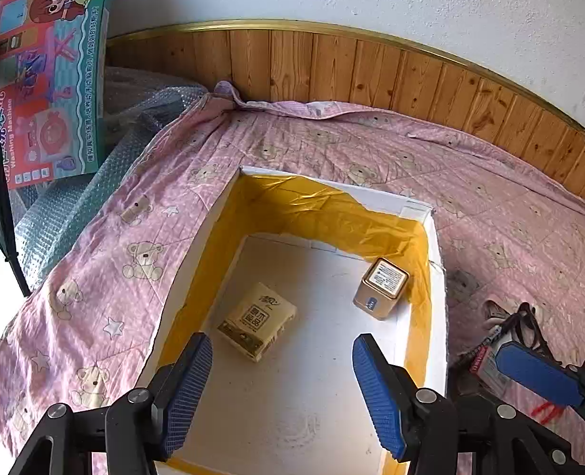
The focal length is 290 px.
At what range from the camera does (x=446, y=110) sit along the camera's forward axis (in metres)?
0.551

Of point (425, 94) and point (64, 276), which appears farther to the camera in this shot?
point (425, 94)

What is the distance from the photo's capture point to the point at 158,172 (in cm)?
49.5

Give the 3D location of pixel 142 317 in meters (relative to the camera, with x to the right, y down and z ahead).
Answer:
(-0.187, 0.097, 0.319)

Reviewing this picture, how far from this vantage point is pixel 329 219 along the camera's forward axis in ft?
1.151

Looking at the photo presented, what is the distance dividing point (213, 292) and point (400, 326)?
0.222 meters

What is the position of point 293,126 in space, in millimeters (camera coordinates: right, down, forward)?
(4, -239, 595)

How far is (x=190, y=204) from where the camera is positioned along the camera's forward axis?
411 mm

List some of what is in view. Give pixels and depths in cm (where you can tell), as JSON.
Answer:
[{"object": "toy washing-machine box", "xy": [49, 69]}, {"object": "pink bear-print quilt", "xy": [496, 207], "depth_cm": 50.2}]

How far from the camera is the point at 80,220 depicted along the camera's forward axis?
0.404m

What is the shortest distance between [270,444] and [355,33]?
27.06 inches

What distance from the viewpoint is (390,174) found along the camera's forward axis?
0.509 m

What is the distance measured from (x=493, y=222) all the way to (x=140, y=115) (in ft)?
2.421

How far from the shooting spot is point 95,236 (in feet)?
1.278

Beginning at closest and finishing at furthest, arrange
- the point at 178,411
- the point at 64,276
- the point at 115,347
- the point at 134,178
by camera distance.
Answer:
the point at 178,411 < the point at 115,347 < the point at 64,276 < the point at 134,178

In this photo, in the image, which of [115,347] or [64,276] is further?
[64,276]

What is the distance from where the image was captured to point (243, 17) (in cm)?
49.6

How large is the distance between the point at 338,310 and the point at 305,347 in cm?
6.3
